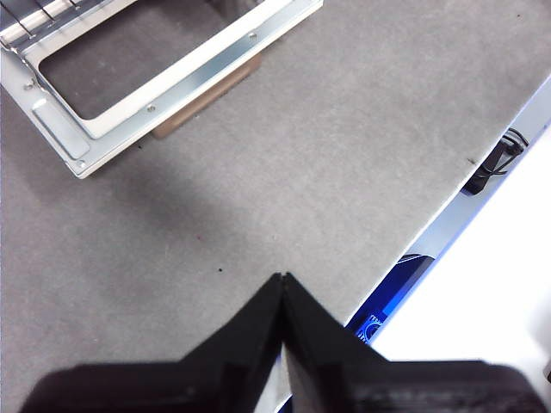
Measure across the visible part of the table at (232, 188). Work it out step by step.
Physical span ≈ 51.9 cm
Opposite edges: (6, 251), (516, 110)
Span in pixels = √((516 − 6)² + (251 − 110)²) = 529 px
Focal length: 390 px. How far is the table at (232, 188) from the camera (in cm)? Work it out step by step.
Depth = focal length × physical span / span in pixels = 390 × 51.9 / 529 = 38.3 cm
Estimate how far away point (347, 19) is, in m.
0.447
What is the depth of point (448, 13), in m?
0.454
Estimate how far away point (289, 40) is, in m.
0.435
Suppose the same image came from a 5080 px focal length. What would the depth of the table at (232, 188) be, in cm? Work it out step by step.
Depth = focal length × physical span / span in pixels = 5080 × 51.9 / 529 = 498.4 cm
